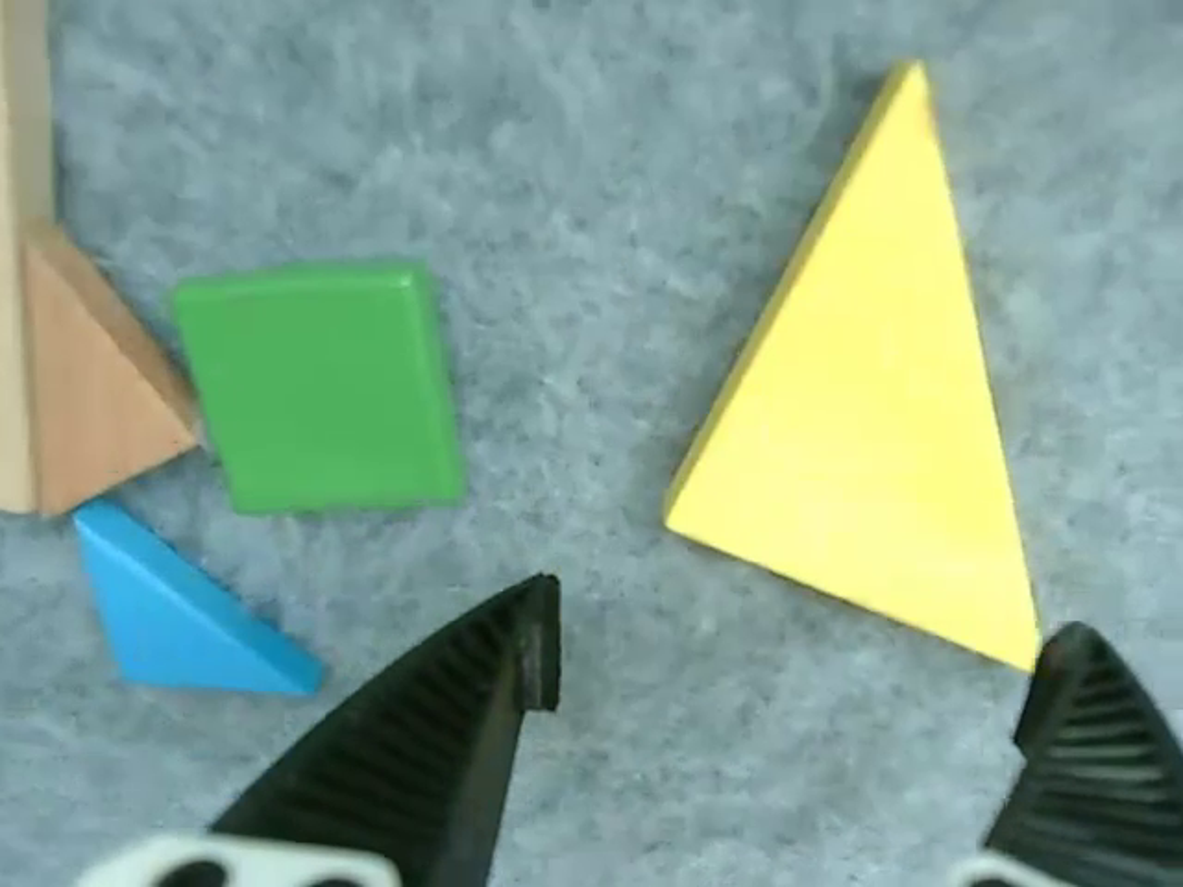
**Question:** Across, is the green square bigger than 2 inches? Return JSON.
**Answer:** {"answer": false}

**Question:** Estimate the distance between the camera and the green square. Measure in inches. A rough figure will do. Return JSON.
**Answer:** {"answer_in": 5}

